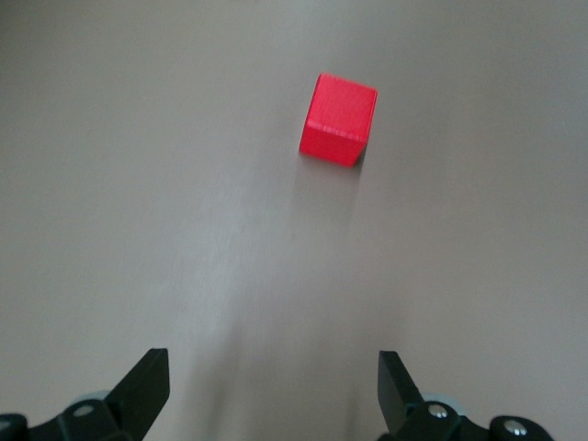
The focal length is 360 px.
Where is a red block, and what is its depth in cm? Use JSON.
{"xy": [335, 133], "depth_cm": 27.0}
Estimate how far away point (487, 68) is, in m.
0.360
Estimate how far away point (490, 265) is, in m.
0.302
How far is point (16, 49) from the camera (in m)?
0.307
